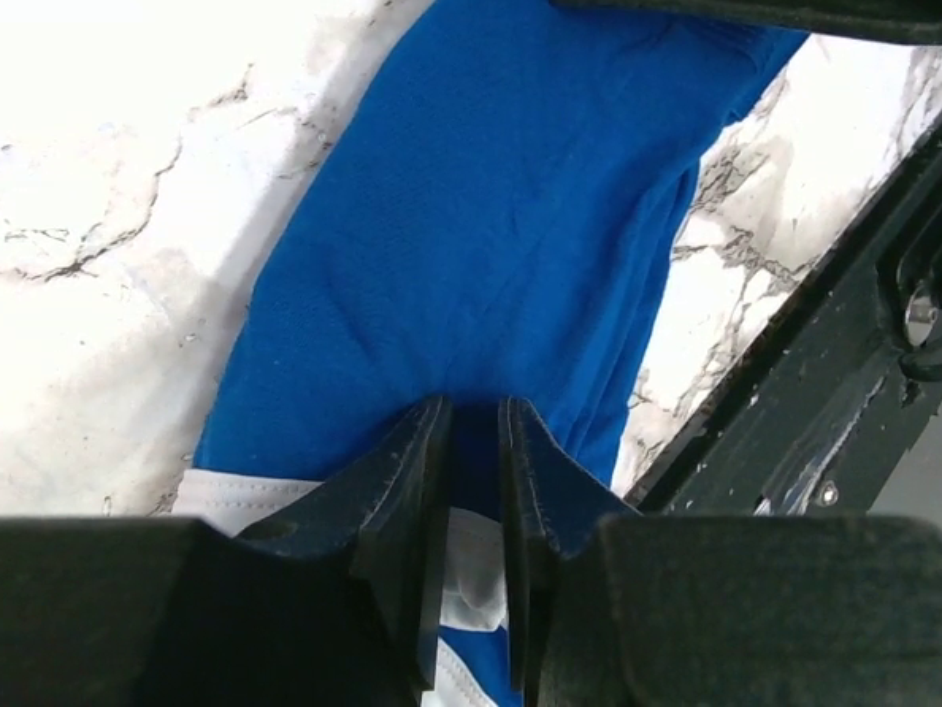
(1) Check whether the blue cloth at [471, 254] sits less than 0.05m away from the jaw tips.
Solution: Yep
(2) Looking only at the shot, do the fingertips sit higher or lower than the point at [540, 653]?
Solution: Higher
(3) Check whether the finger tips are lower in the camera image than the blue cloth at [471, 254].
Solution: Yep
